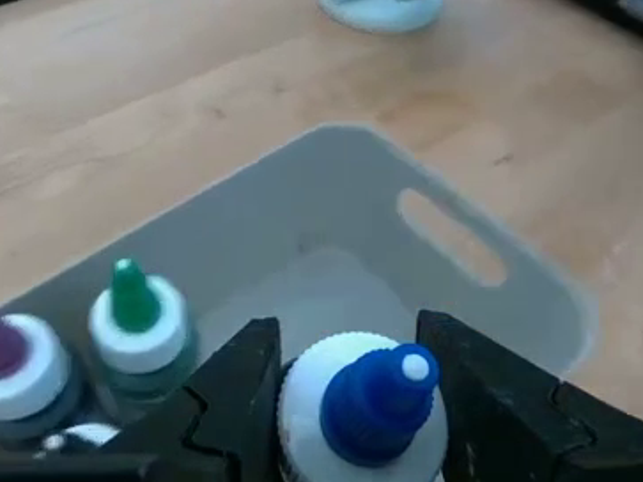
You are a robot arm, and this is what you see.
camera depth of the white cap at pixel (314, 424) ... 3.2 in.
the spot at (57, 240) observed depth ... 11.8 in.
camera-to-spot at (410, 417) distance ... 2.9 in.
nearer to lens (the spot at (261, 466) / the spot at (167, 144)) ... The spot at (261, 466).
